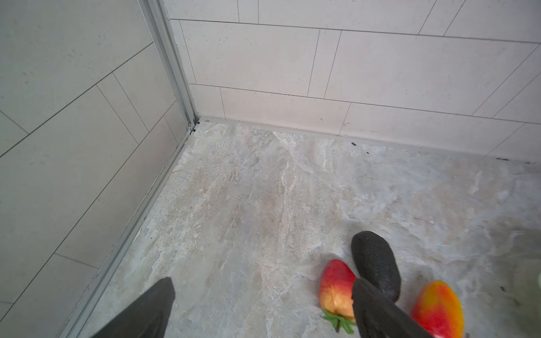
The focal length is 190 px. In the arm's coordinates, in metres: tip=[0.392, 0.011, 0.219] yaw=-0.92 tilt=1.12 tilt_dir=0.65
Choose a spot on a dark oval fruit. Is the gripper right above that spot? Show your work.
Dark oval fruit: pixel (374, 261)
Going straight down, the gripper lands at: (262, 315)
Offset right in the picture ≈ 0.154 m
Offset up in the picture ≈ 0.054 m
Picture right, in the arm's axes = (cos(yaw), sin(yaw)) = (cos(-0.92), sin(-0.92)) = (0.606, -0.796)
Picture up, in the arm's axes = (-sin(yaw), cos(yaw)) = (0.796, 0.606)
Move = offset right * picture right + offset up * picture up = 0.154 * (0.606, -0.796) + 0.054 * (0.796, 0.606) = (0.136, -0.090) m
Target = tip + move = (0.392, 0.011) + (0.136, -0.090) = (0.528, -0.079) m
Distance to move = sqrt(0.136^2 + (-0.090)^2) = 0.163 m
Lined up (within 0.02 m)? 0.163 >= 0.02, so no
